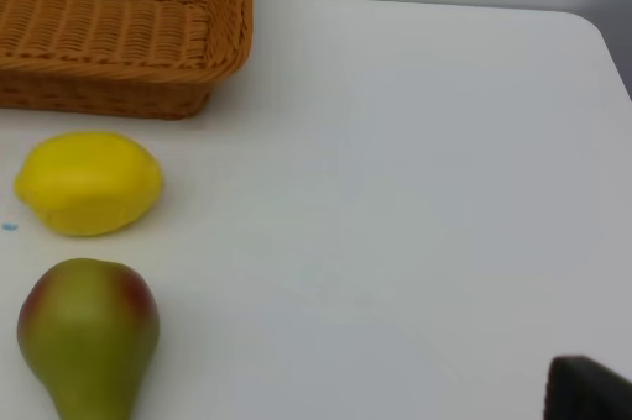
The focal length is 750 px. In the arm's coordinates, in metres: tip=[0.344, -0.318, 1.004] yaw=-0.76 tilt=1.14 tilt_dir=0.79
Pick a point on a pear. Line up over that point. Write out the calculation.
Pear: pixel (90, 348)
Spot straight below the gripper: below the image
Gap right in the image ≈ -0.057 m
Gap up in the image ≈ 0.141 m
Image right, in the arm's axes = (cos(yaw), sin(yaw)) = (cos(-0.76), sin(-0.76)) = (0.725, -0.689)
Image up, in the arm's axes = (-sin(yaw), cos(yaw)) = (0.689, 0.725)
Move = gap right * image right + gap up * image up = -0.057 * (0.725, -0.689) + 0.141 * (0.689, 0.725) = (0.056, 0.141) m
New position = tip + move = (0.344, -0.318) + (0.056, 0.141) = (0.400, -0.177) m
Distance to move = sqrt(0.056^2 + 0.141^2) = 0.152 m
Lined up before the move (within 0.02 m)? 0.152 >= 0.02, so no
